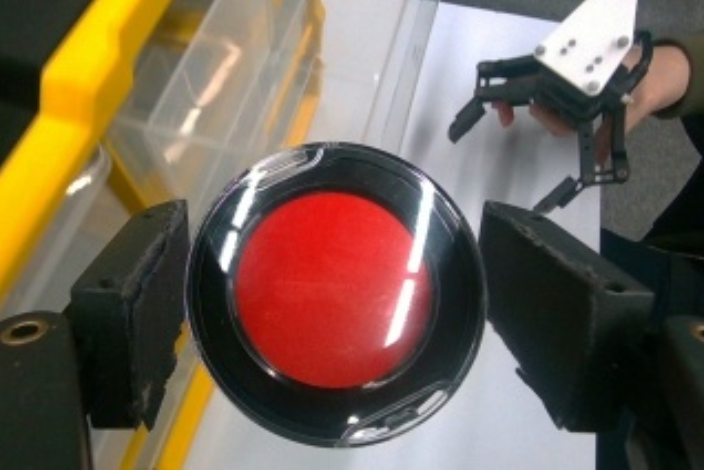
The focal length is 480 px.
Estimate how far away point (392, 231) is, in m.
0.086
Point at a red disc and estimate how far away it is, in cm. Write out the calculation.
Pixel: (333, 289)
Opposite edges: (303, 198), (361, 384)
Size in the image = sqrt((361 - 303)^2 + (384 - 198)^2) = 195 px
True size ≈ 3.3 cm
Depth = focal length * true size / size in the image = 480 * 3.3 / 195 = 8.1 cm
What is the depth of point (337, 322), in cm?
8.2
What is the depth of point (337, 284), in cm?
8.4
